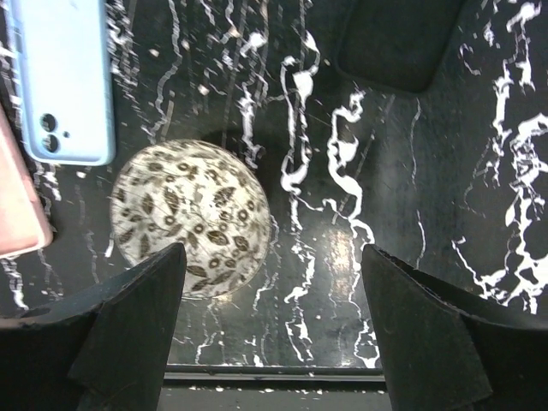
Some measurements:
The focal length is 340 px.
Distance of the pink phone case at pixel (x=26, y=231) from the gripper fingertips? 29.4 centimeters away.
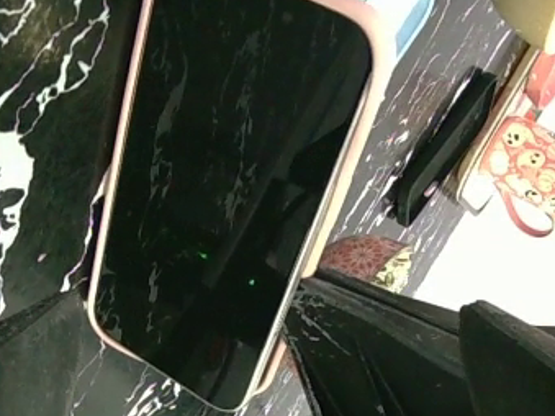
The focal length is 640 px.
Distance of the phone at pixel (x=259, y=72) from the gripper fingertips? 6.9 centimeters away.
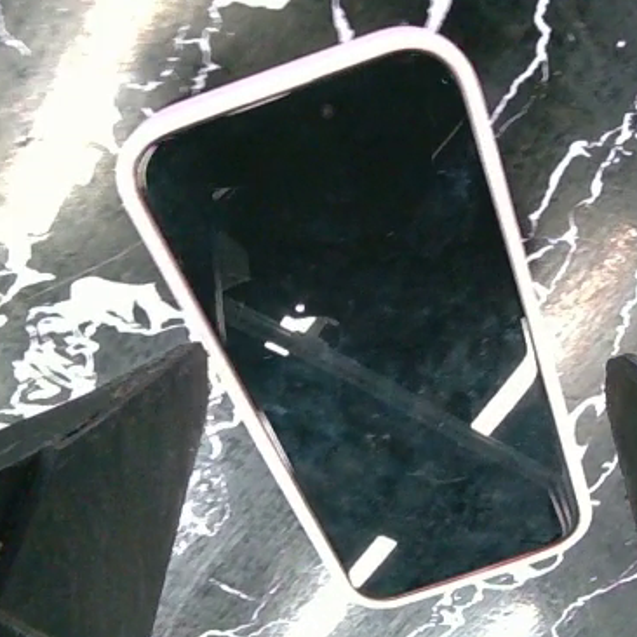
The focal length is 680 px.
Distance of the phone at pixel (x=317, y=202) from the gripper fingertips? 4.1 centimeters away.
